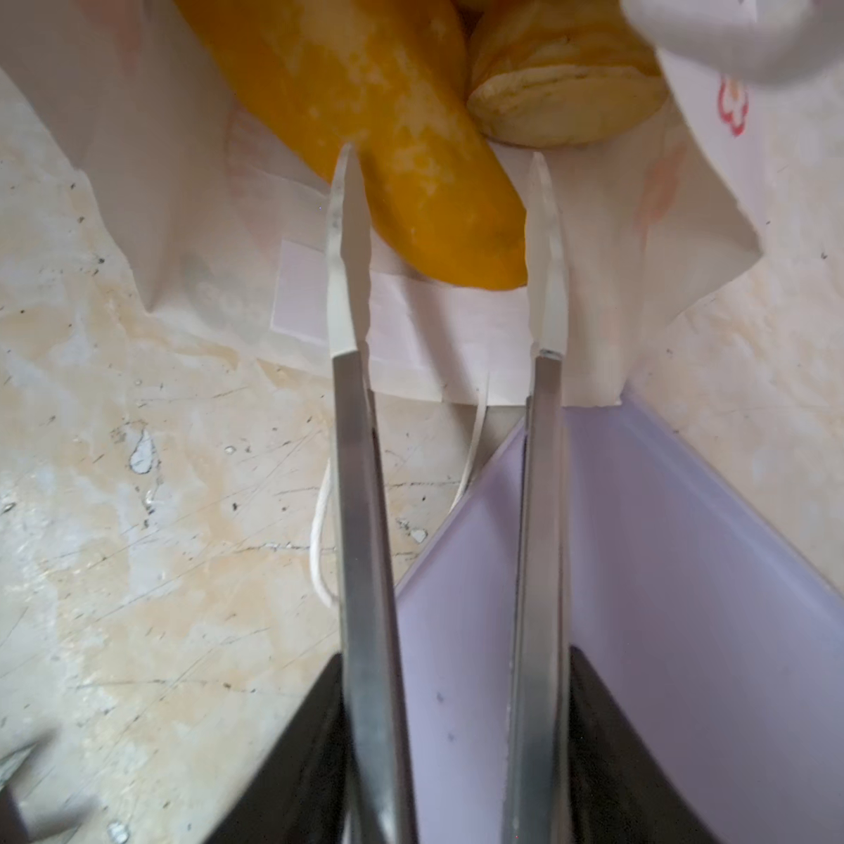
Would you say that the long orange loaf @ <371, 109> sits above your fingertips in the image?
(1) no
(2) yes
2
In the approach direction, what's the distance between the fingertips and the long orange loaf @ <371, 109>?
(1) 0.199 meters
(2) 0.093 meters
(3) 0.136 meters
3
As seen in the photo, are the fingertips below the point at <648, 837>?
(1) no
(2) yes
1
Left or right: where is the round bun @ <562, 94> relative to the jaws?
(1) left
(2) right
2
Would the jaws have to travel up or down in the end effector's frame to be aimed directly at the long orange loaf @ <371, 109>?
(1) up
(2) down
1
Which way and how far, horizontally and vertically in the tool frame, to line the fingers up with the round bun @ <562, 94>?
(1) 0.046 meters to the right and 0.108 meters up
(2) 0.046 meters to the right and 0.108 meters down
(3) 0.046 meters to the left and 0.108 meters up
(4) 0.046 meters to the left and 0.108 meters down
1
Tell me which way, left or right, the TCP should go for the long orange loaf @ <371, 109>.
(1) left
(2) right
1
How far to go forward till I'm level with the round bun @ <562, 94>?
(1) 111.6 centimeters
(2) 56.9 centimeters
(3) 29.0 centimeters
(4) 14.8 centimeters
4
